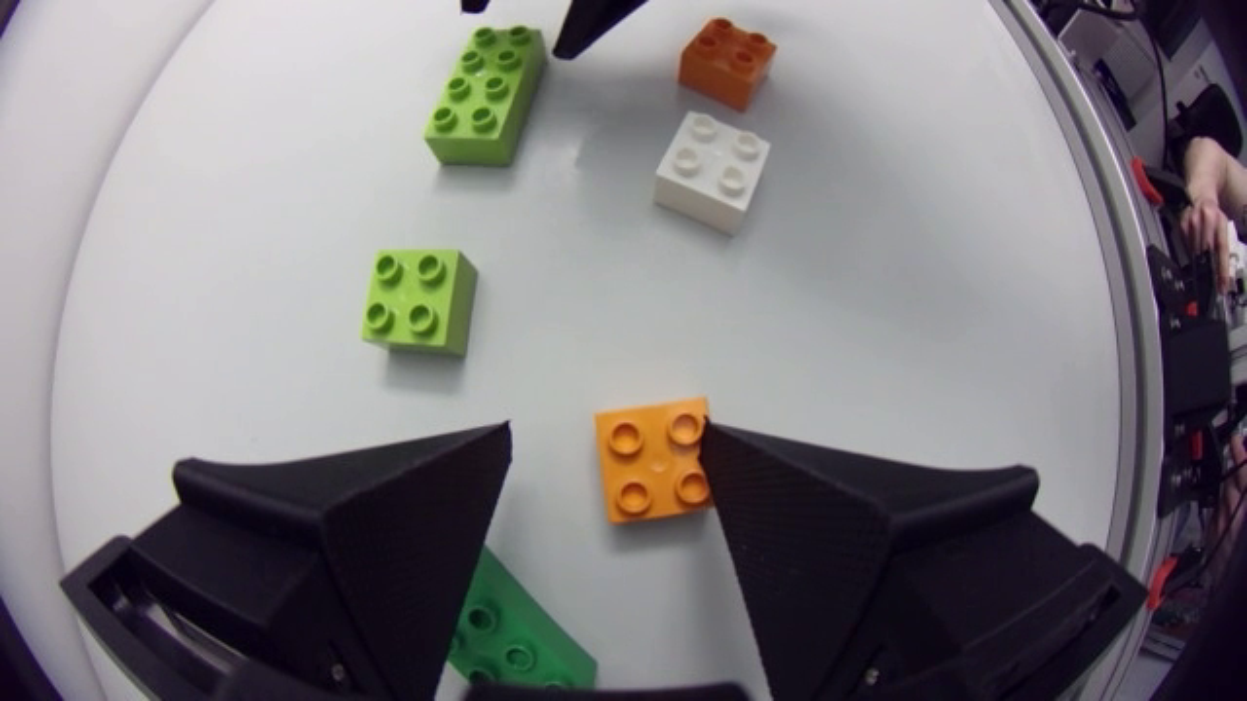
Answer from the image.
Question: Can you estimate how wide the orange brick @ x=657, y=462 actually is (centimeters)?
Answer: 2.7 centimeters

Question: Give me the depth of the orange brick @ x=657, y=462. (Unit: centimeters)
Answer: 11.4 centimeters

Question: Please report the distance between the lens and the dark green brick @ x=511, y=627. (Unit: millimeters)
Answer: 103 millimeters

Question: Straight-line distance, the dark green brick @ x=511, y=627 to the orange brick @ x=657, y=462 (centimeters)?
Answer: 6.6 centimeters

